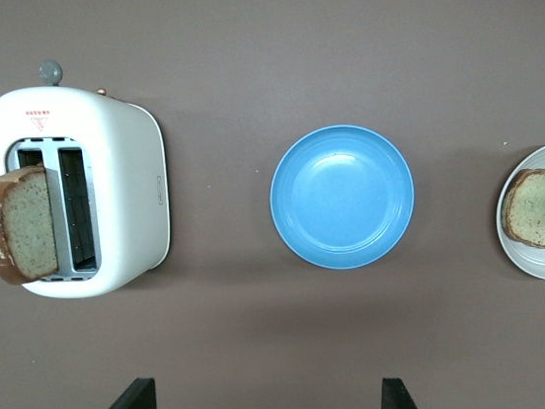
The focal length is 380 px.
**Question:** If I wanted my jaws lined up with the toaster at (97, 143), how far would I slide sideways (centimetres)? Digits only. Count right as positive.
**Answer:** -19.1

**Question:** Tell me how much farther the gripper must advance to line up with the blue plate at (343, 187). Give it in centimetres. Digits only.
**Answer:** 39.1

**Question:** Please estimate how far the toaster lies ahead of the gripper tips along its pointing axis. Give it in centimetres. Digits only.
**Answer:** 23.5

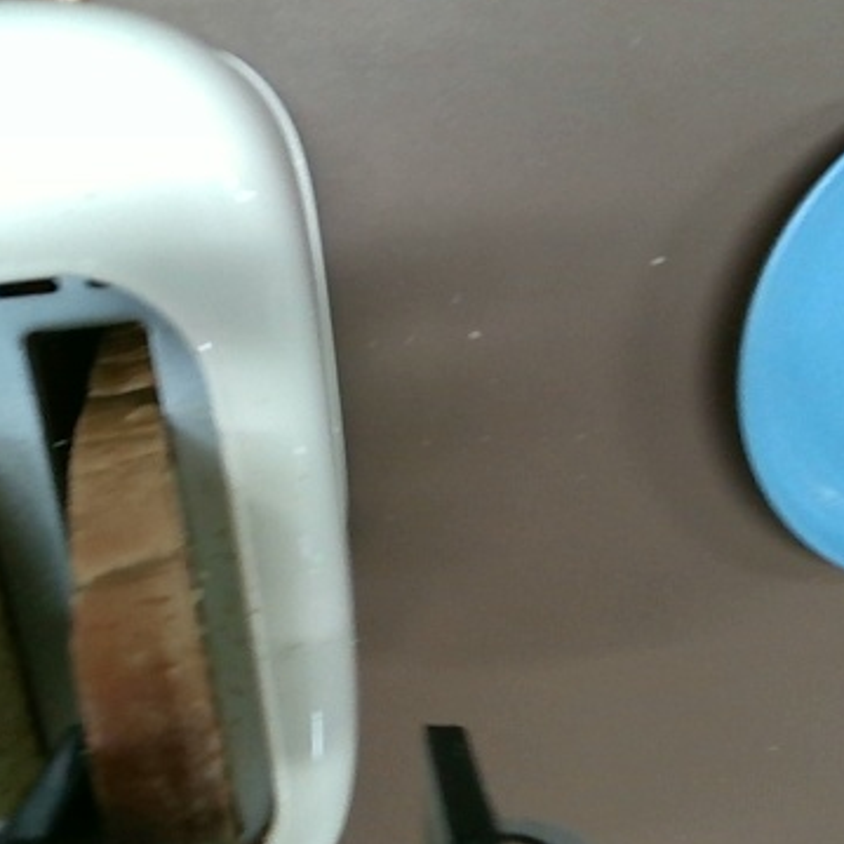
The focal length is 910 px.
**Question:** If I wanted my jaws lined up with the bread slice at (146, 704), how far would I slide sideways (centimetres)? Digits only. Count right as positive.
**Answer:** -1.5

